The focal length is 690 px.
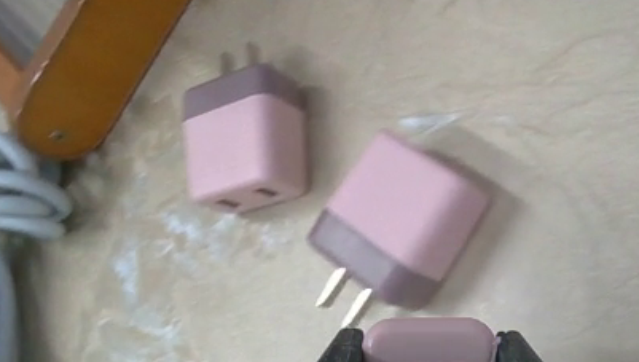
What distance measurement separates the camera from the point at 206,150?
26.7 cm

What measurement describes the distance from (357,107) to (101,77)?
4.92 inches

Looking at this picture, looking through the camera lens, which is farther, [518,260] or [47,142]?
[47,142]

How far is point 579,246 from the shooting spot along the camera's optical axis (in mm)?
203

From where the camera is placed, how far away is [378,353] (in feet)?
0.40

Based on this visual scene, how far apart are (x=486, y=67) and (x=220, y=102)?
97 millimetres

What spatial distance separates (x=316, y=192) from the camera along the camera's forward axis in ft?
0.88

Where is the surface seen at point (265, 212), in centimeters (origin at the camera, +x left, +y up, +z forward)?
(2.0, -1.3, 27.8)

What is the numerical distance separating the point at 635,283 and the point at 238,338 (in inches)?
5.92

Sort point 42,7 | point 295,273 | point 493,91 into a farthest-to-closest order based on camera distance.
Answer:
point 42,7
point 295,273
point 493,91

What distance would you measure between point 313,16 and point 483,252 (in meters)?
0.12

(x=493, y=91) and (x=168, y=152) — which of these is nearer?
(x=493, y=91)

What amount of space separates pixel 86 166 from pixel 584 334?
0.802 feet

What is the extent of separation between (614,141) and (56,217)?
0.24 m

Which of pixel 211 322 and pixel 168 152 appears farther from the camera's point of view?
pixel 168 152

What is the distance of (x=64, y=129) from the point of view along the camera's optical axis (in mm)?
329

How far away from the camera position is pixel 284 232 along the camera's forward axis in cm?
27.1

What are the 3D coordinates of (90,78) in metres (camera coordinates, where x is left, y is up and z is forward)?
(0.096, 0.042, 0.324)

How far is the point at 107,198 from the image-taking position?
33.4 centimetres

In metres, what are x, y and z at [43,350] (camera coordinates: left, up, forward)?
(0.124, -0.078, 0.334)

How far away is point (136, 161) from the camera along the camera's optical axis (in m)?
0.33

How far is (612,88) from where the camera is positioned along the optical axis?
210 mm

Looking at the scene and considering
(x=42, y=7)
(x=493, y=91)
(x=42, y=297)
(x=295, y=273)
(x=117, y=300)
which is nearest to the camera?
(x=493, y=91)
